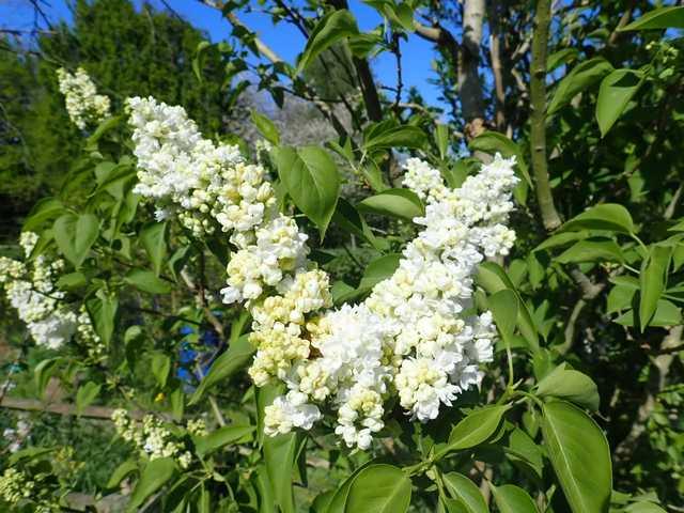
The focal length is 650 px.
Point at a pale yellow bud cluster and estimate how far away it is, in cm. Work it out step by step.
Location: (152, 437)
Edge pixels: (111, 417), (191, 457)
Size in pixels = sqrt((191 - 111)**2 + (457 - 417)**2) = 89 px
Actual size ~ 10.4 cm
Depth = focal length * actual size / size in pixels = 650 * 10.4 / 89 = 76.0 cm
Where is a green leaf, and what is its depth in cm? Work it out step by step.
Location: (310, 182)
Edge pixels: (291, 148), (327, 227)
Size in pixels = sqrt((327 - 291)**2 + (227 - 148)**2) = 87 px
Actual size ~ 6.0 cm
Depth = focal length * actual size / size in pixels = 650 * 6.0 / 87 = 44.8 cm
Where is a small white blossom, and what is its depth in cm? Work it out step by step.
Location: (82, 98)
Edge pixels: (62, 67), (97, 122)
Size in pixels = sqrt((97 - 62)**2 + (122 - 67)**2) = 65 px
Actual size ~ 7.9 cm
Depth = focal length * actual size / size in pixels = 650 * 7.9 / 65 = 79.0 cm
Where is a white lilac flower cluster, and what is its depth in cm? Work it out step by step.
Location: (296, 294)
Edge pixels: (136, 153), (479, 368)
Size in pixels = sqrt((479 - 136)**2 + (368 - 153)**2) = 405 px
Actual size ~ 26.3 cm
Depth = focal length * actual size / size in pixels = 650 * 26.3 / 405 = 42.2 cm
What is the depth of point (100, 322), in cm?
66.7
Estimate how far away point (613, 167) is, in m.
0.777
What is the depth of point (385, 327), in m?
0.411
